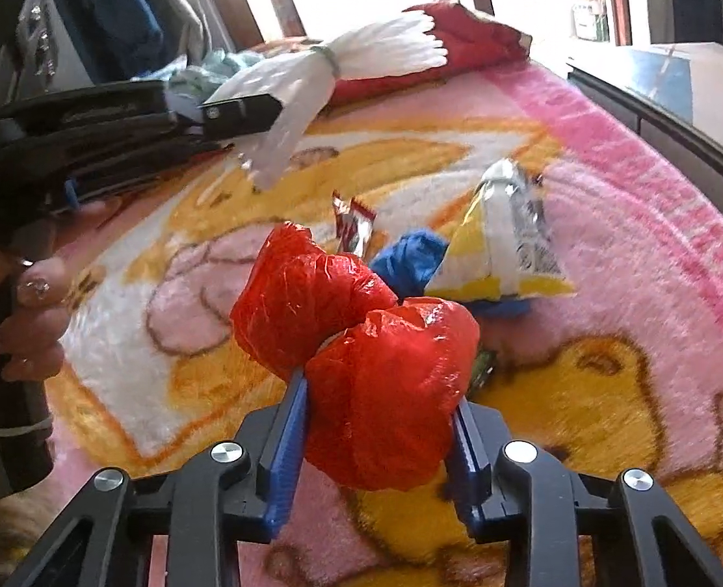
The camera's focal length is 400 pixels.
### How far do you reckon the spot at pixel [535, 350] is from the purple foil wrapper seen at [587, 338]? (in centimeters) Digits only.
Can't see any purple foil wrapper

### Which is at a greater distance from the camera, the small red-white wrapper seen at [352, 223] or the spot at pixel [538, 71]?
spot at pixel [538, 71]

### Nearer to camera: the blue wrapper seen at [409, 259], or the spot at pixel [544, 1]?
blue wrapper seen at [409, 259]

